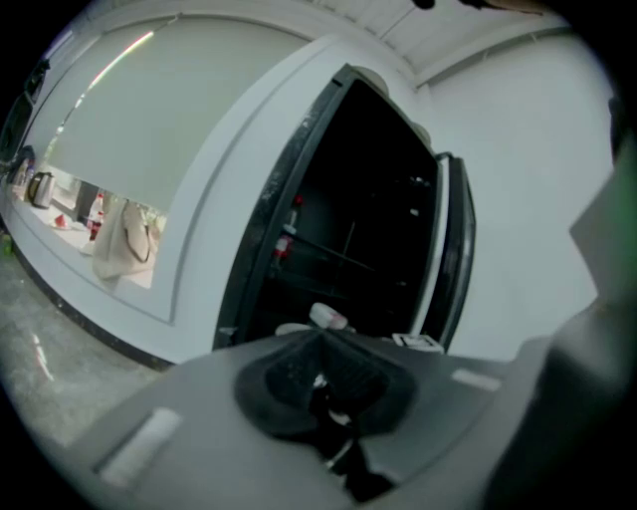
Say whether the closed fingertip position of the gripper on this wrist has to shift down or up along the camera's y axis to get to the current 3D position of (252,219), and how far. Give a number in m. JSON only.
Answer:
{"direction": "up", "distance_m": 0.088}

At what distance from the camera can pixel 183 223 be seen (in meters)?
0.379

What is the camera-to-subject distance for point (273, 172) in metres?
0.143

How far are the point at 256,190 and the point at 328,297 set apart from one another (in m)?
0.454

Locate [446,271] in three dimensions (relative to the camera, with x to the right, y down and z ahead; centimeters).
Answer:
(27.1, 3.5, 26.5)

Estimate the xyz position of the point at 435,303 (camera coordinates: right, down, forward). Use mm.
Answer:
(244, 102, 264)

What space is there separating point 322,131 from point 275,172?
0.093m

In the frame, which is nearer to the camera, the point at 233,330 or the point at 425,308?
the point at 233,330

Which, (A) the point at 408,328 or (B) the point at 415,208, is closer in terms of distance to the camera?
(A) the point at 408,328

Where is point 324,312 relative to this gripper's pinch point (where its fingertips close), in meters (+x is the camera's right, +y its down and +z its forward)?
(0.007, 0.124, 0.338)

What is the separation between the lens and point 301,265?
481 millimetres

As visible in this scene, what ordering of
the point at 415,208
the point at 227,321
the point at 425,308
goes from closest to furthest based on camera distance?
the point at 227,321 < the point at 425,308 < the point at 415,208

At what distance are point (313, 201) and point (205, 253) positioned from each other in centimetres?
39.4

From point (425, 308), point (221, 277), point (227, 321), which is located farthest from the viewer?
point (221, 277)

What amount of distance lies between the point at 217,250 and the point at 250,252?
396 mm

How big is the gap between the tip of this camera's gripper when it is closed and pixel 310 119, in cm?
23.4

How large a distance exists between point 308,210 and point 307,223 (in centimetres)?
4.3

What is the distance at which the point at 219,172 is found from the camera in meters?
0.417

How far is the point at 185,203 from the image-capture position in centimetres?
37.7

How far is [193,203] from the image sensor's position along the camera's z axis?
388 mm

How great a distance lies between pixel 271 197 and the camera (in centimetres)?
14.3

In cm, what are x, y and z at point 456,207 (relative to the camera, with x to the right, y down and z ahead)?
(31.9, -11.2, 27.2)

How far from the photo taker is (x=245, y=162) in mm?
445

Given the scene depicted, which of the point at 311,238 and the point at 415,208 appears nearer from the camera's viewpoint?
the point at 415,208

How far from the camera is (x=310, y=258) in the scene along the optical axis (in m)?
0.495

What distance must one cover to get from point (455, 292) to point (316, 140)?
36.6cm

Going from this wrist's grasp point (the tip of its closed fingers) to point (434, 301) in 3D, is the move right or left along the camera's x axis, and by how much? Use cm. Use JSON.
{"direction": "right", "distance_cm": 23.5}
